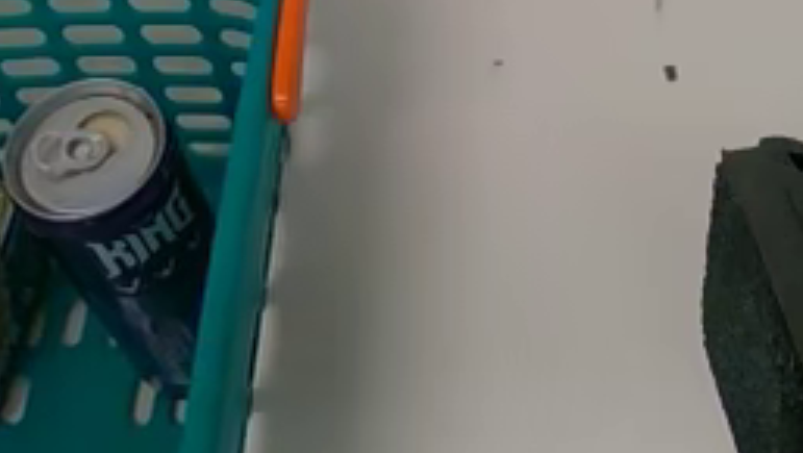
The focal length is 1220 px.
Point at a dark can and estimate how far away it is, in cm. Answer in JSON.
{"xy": [129, 229], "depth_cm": 39.6}
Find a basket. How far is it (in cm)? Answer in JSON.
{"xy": [254, 276], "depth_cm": 34.1}
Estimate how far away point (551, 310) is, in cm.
36.5
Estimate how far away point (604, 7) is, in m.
0.43
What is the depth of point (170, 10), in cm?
48.7
